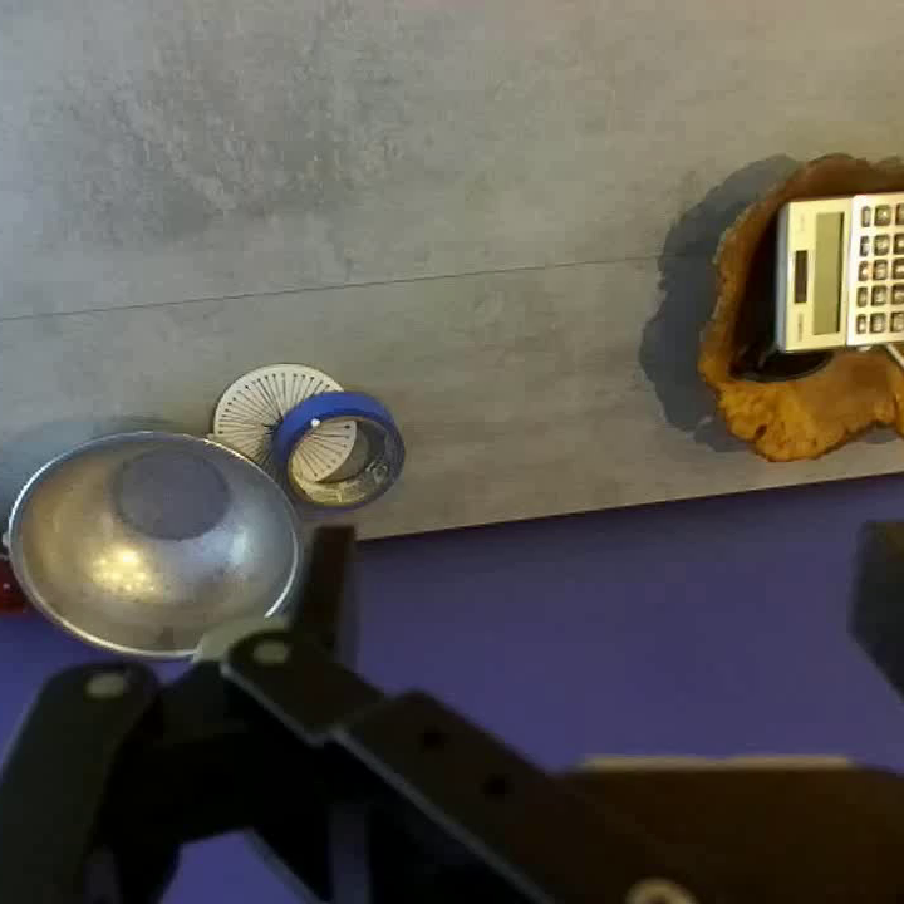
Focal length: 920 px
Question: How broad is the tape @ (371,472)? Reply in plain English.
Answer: My estimate is 9.6 cm.

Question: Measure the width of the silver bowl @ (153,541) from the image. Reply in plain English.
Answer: I'd estimate 18.8 cm.

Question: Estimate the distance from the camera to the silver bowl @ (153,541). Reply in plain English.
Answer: Its depth is about 71.1 cm.

